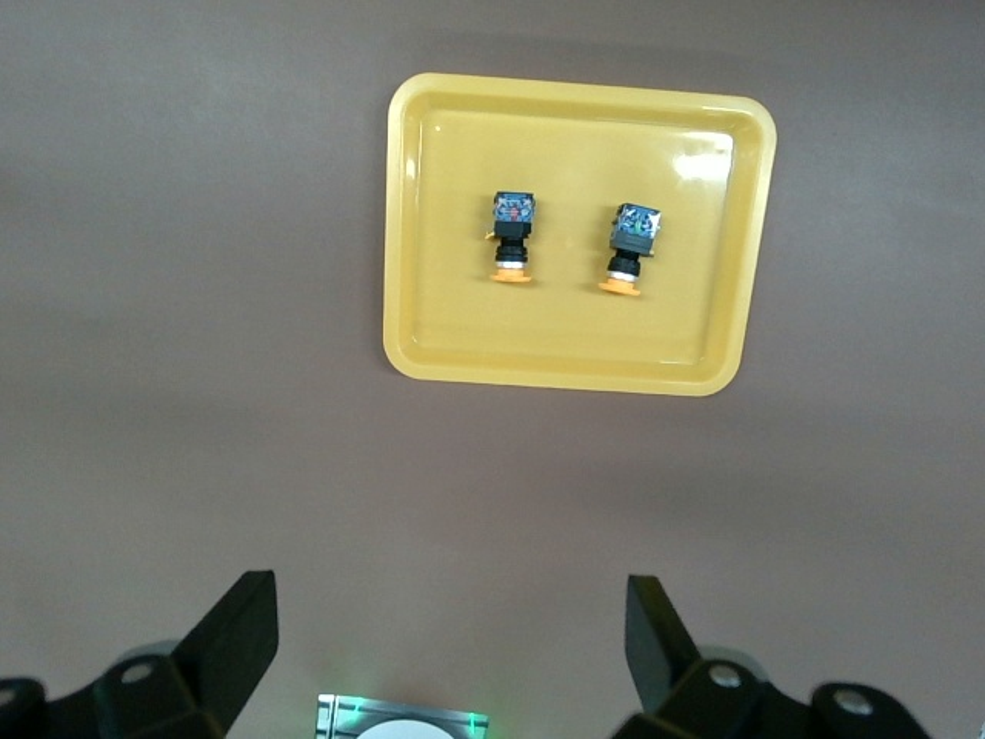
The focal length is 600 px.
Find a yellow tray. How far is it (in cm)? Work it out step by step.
Location: (554, 371)
Endpoints: (385, 223), (758, 248)
Size in pixels = sqrt((758 - 385)**2 + (248 - 223)**2) = 374 px
Real size ~ 33.2 cm
Distance = focal length * real size / size in pixels = 600 * 33.2 / 374 = 53.3 cm
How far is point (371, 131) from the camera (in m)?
0.53
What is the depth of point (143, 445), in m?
0.60
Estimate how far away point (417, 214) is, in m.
0.55
